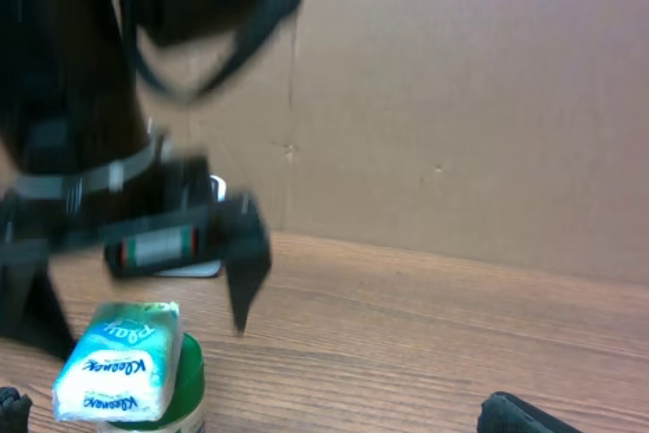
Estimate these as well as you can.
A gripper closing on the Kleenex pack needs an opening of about 5.4 cm.
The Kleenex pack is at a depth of 21.0 cm.
